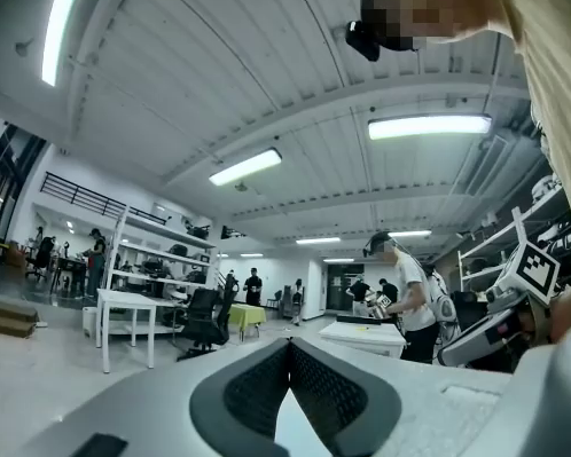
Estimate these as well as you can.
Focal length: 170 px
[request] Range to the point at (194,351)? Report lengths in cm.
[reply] 193.5 cm
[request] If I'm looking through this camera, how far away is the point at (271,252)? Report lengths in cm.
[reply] 643.3 cm
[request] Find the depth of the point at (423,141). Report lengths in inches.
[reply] 77.1 in
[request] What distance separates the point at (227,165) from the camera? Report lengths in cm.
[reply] 301.6 cm
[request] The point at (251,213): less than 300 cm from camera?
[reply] no
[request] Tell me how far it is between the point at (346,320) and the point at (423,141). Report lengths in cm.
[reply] 265.7 cm
